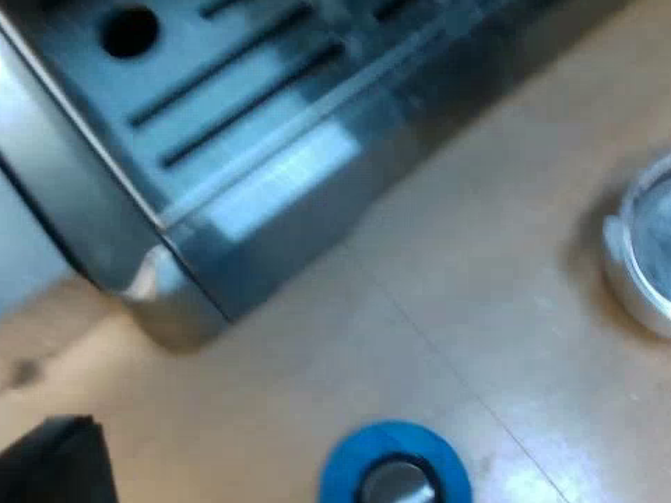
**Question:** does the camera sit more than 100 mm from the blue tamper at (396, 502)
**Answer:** yep

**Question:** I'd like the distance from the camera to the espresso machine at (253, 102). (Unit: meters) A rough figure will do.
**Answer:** 0.26

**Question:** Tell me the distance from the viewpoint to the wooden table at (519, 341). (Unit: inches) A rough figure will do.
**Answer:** 12

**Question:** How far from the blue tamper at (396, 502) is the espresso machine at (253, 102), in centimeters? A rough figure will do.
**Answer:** 14

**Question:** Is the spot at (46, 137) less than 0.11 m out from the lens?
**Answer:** nope

